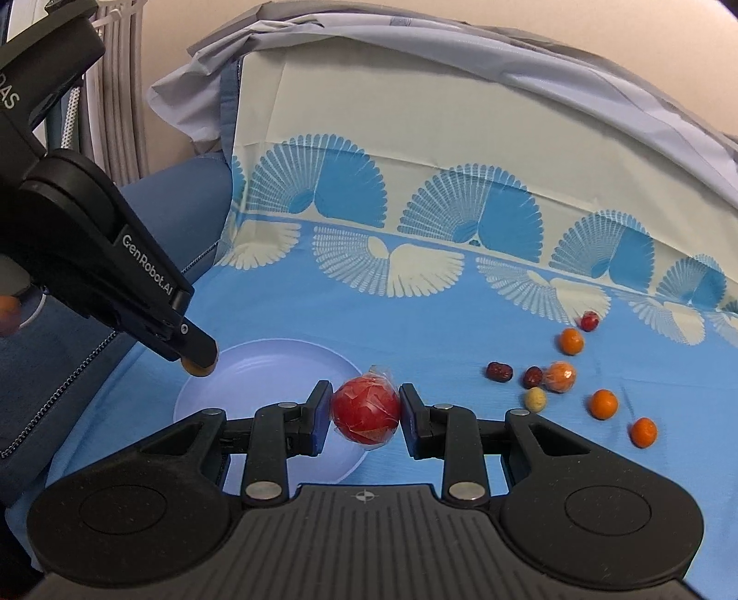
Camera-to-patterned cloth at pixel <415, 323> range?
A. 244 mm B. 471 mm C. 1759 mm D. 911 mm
B. 471 mm
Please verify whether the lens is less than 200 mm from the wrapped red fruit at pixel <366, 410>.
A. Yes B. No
A. Yes
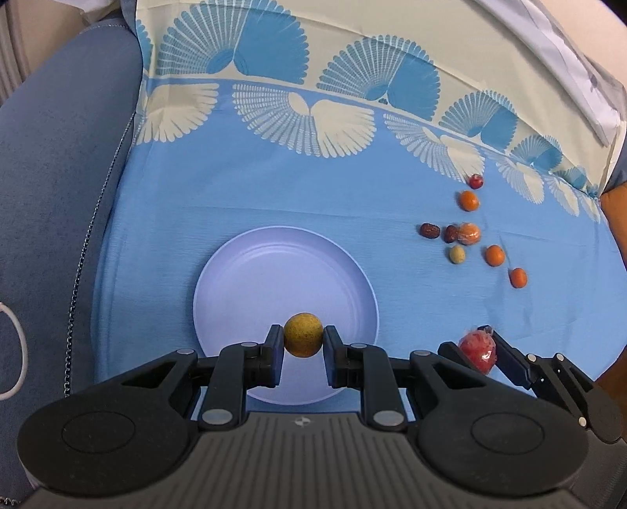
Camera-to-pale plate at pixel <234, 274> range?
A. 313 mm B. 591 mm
A. 313 mm
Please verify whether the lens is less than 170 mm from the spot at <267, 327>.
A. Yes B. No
B. No
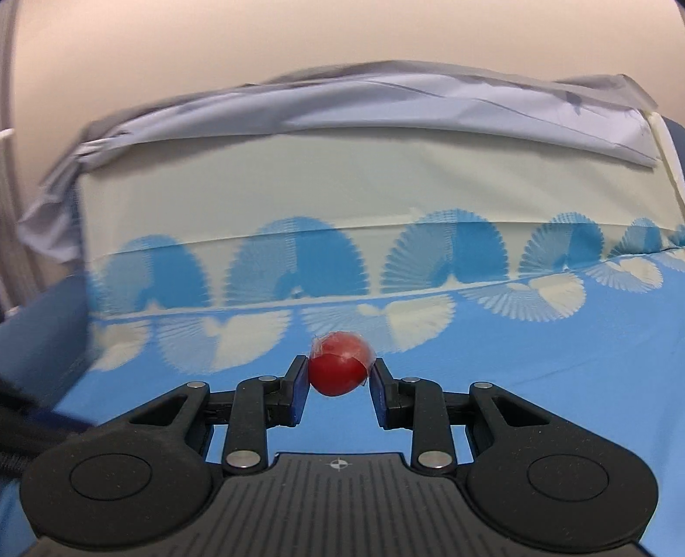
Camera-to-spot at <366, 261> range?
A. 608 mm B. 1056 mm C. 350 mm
A. 608 mm
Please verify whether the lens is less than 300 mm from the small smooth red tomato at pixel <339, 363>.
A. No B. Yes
B. Yes
